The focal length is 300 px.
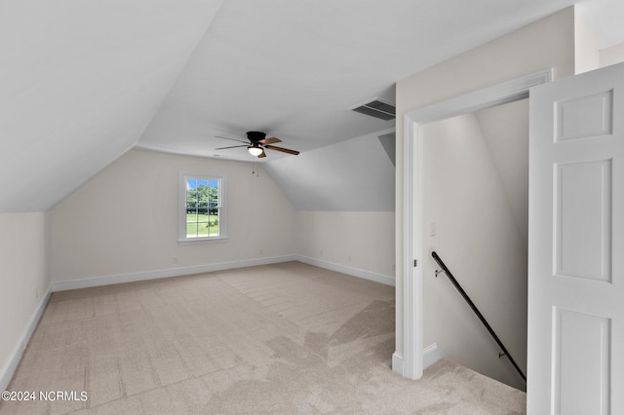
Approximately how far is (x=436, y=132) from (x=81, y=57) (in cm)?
257

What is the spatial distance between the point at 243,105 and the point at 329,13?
1747mm

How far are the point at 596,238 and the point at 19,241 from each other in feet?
15.0

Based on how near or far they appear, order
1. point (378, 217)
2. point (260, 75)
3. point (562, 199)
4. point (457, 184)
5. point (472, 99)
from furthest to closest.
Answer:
point (378, 217) → point (457, 184) → point (260, 75) → point (472, 99) → point (562, 199)

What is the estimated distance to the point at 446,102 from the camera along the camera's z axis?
2258mm

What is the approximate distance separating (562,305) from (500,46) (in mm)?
1662

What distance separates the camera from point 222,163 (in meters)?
6.80

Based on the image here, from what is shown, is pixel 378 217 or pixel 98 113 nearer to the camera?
pixel 98 113

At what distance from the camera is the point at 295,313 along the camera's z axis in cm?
404

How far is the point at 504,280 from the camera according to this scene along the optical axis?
3510 millimetres

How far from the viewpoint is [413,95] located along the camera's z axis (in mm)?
2510

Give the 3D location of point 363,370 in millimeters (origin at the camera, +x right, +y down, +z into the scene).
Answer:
(445, 1421, 2596)

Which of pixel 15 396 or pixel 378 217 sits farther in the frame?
pixel 378 217

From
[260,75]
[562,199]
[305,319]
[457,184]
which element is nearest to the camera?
[562,199]

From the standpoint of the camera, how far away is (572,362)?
165cm

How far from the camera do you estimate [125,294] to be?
15.9 ft

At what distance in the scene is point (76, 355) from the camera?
9.40 ft

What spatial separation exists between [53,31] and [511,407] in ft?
10.3

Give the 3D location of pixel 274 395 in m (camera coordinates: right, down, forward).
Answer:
(-0.28, 1.42, 2.26)

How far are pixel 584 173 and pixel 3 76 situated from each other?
2.46 meters

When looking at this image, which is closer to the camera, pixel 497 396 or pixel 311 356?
pixel 497 396

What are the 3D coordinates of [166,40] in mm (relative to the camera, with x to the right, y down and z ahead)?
(-758, -869, 1551)

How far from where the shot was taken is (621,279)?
149 cm
